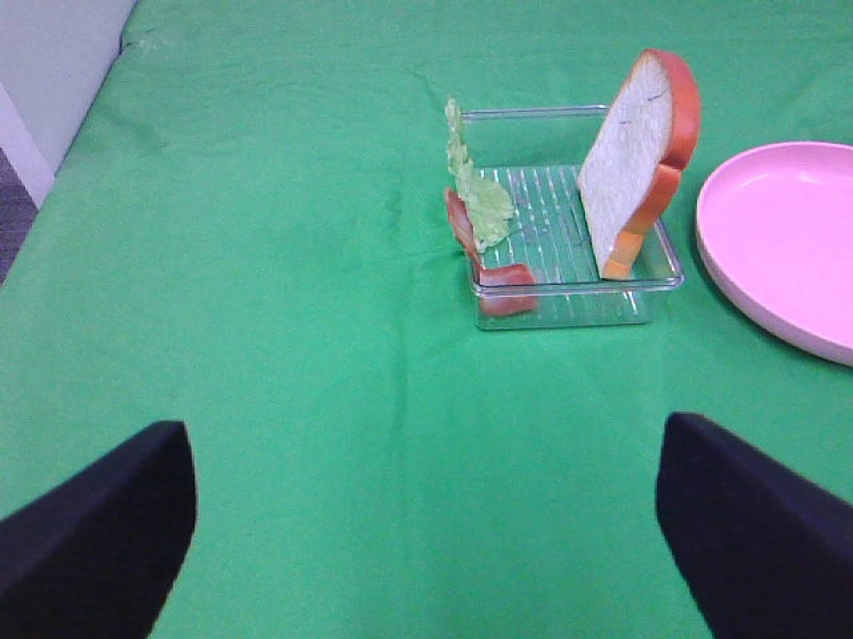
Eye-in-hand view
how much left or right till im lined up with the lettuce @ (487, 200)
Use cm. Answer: Right 5.6 cm.
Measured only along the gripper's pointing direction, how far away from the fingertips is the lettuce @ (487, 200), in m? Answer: 0.407 m.
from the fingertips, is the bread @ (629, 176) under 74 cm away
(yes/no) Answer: Yes.
